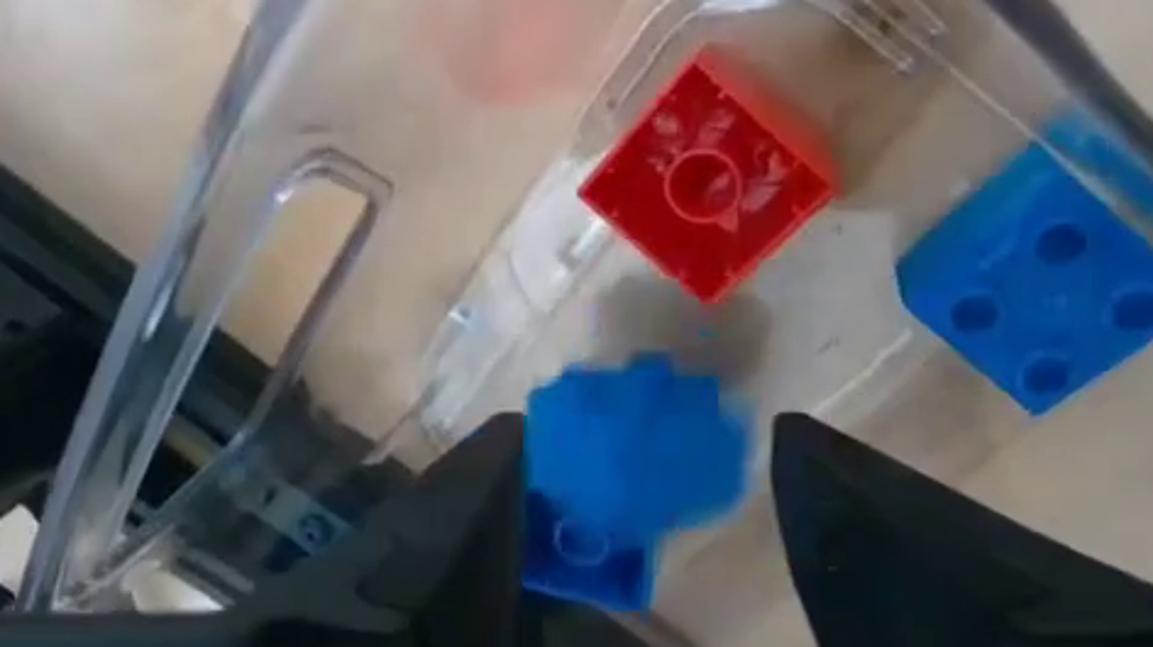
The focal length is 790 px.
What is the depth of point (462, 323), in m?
0.192
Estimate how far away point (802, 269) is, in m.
0.159
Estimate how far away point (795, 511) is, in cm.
9.3
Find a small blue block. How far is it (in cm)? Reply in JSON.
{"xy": [1036, 281], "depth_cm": 12.1}
